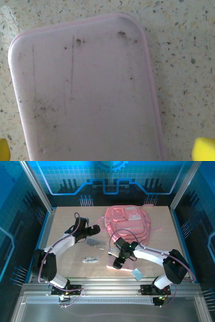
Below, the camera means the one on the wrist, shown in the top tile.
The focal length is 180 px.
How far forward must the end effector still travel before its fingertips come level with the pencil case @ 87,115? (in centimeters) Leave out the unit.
2.9

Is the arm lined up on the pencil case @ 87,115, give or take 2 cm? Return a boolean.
true

